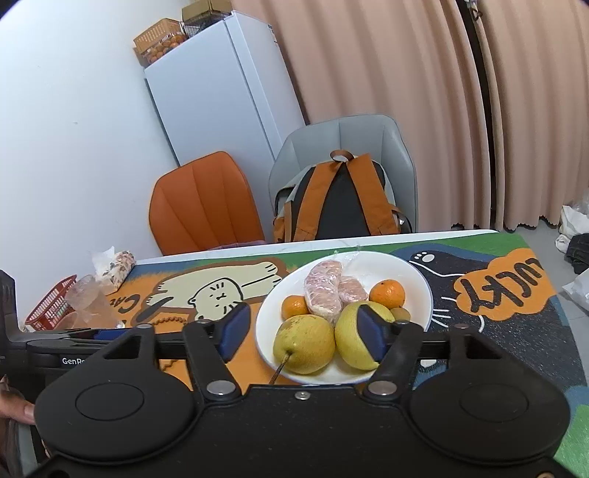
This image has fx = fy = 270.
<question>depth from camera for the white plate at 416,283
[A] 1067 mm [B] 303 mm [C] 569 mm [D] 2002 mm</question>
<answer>[B]</answer>
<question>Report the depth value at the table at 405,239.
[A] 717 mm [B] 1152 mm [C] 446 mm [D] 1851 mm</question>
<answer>[C]</answer>
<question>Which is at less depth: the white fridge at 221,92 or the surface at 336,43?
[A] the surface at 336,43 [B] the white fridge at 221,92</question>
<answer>[B]</answer>
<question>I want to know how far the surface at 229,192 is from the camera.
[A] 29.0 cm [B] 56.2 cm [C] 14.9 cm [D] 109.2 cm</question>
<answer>[D]</answer>
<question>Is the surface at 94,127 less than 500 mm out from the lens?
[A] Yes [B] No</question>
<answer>[B]</answer>
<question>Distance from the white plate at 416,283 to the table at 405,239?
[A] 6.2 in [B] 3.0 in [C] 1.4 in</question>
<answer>[A]</answer>
